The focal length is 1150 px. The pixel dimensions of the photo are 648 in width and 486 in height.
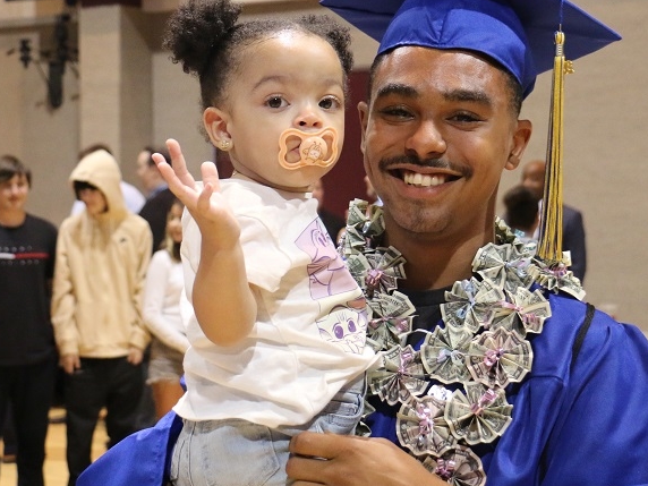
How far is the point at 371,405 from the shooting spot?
1.61 metres

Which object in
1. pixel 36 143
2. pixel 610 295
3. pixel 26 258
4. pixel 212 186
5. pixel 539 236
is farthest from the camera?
pixel 36 143

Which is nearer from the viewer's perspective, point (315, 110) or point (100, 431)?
point (315, 110)

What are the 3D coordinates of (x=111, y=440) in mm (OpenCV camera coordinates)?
(-1143, 1061, 6155)

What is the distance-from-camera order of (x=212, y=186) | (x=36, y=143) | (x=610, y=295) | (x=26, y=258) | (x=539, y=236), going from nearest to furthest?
1. (x=212, y=186)
2. (x=539, y=236)
3. (x=26, y=258)
4. (x=610, y=295)
5. (x=36, y=143)

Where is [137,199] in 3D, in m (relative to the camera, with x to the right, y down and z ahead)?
(-1.40, -0.32, 8.62)

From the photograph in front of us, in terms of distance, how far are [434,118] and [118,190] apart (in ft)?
15.3

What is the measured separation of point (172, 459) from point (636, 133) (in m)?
7.11

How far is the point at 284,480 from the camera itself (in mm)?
1504

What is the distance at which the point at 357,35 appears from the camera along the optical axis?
913 cm

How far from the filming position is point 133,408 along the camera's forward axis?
20.0ft

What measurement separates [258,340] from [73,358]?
4.46m

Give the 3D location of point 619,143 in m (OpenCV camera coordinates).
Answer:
(2.13, -0.72, 8.24)

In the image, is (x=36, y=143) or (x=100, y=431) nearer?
(x=100, y=431)

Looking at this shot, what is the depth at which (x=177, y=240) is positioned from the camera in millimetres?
5848

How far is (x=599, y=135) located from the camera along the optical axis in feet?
27.3

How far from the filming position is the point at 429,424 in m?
1.53

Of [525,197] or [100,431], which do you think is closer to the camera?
[525,197]

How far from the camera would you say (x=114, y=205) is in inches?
239

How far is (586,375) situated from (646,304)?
22.7 ft

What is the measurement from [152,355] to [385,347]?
4561mm

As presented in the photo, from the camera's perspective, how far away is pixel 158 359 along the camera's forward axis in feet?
19.7

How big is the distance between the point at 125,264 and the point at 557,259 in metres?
4.57
